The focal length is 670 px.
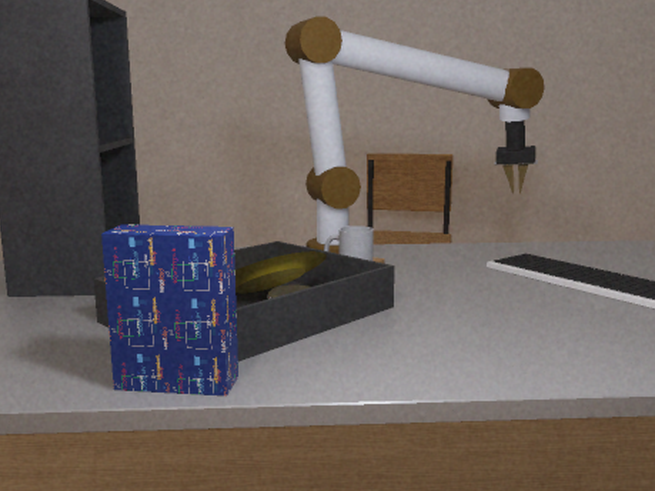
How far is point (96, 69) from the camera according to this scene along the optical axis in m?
1.443

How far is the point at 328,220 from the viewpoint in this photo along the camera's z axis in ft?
4.935

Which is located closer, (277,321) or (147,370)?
(147,370)

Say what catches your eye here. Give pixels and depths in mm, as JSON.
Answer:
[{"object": "keyboard", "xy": [614, 286], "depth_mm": 1252}, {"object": "box", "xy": [171, 309], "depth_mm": 807}, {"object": "plate", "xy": [276, 271], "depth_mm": 1118}]

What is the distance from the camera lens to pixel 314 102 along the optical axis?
144.1cm

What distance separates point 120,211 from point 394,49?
27.82 inches

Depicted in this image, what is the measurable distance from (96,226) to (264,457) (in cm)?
118.3

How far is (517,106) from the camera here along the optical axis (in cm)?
156.6

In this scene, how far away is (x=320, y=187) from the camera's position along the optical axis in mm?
1466

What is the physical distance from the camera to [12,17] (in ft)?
3.734

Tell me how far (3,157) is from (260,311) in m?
0.590

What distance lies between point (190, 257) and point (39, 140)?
56.2 cm

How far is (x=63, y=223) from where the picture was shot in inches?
47.91

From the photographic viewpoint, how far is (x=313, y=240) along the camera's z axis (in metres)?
1.562

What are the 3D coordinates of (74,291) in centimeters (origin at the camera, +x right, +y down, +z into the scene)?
(-47.1, 8.6, 124.5)

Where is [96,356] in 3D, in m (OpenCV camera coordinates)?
(-0.330, 0.158, 0.952)
